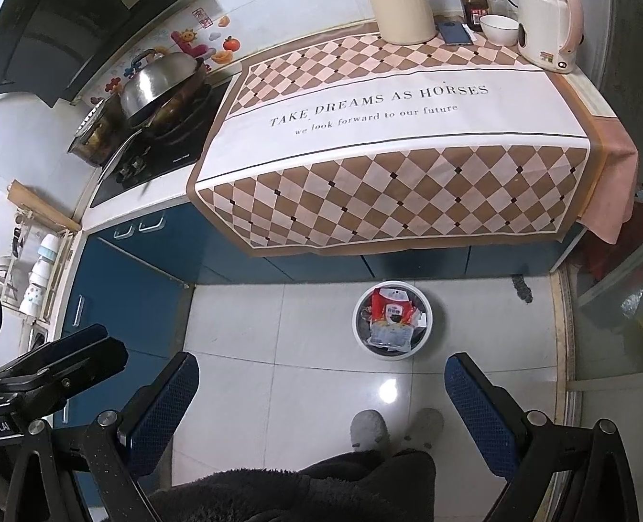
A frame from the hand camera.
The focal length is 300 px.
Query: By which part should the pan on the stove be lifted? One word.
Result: Handle
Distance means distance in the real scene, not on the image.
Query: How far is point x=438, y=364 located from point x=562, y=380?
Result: 52.4 centimetres.
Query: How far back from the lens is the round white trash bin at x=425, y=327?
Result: 83.7 centimetres.
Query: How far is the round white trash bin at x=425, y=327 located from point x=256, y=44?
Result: 107.0 centimetres.
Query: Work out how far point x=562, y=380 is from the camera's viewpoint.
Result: 75.2 centimetres.
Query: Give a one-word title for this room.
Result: Kitchen
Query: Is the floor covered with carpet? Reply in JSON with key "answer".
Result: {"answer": "no"}
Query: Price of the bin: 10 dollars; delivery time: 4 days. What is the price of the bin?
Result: The bin costs 10 dollars.
